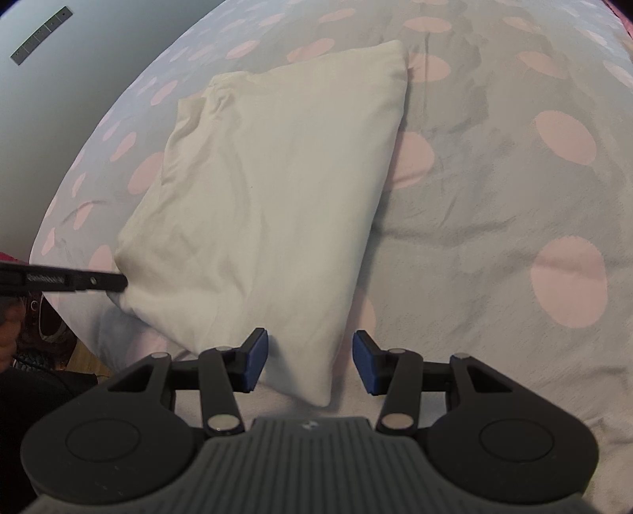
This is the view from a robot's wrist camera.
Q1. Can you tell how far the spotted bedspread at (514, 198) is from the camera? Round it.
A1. It's roughly 17 cm from the lens.

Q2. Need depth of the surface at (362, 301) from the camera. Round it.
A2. Close to 18 cm.

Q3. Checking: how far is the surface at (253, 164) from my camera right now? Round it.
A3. Around 21 cm.

